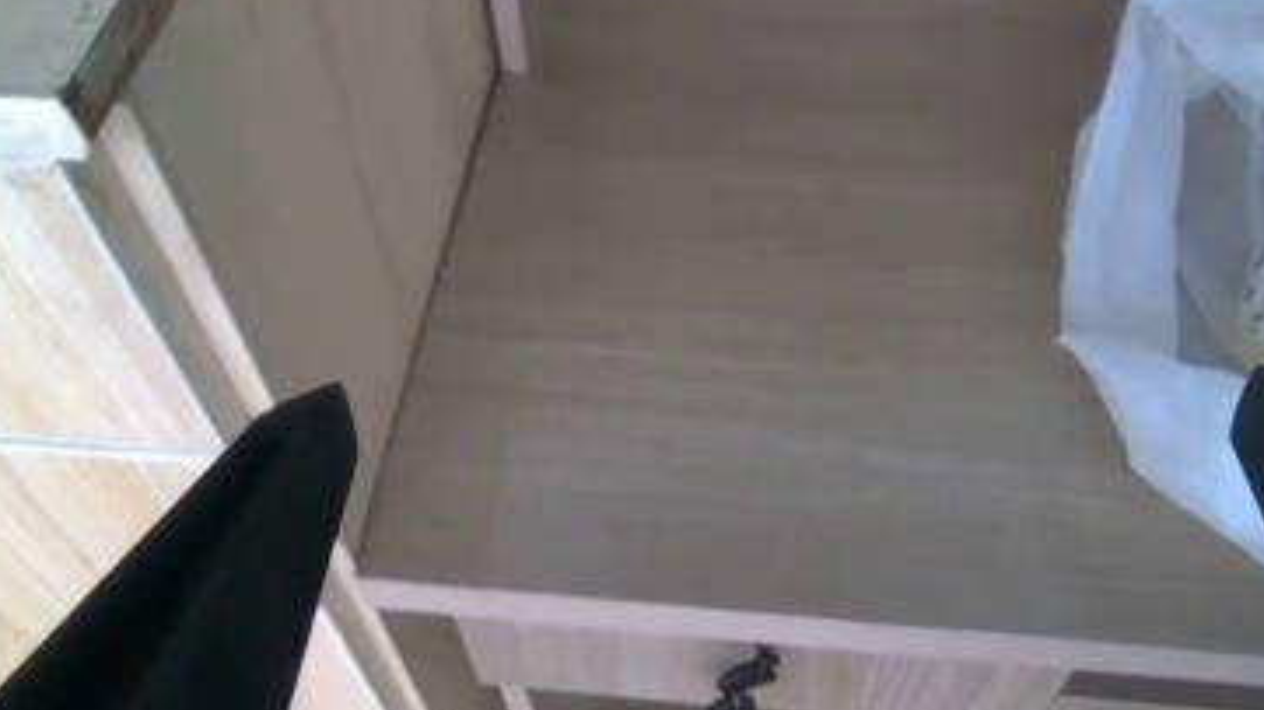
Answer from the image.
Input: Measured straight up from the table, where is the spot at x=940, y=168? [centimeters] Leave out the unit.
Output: 0.0
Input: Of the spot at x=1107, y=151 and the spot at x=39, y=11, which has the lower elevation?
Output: spot at x=1107, y=151
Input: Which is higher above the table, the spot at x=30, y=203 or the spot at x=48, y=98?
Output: spot at x=48, y=98
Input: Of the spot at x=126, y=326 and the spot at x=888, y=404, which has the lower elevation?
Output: spot at x=888, y=404
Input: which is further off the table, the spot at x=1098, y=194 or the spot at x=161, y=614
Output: spot at x=161, y=614
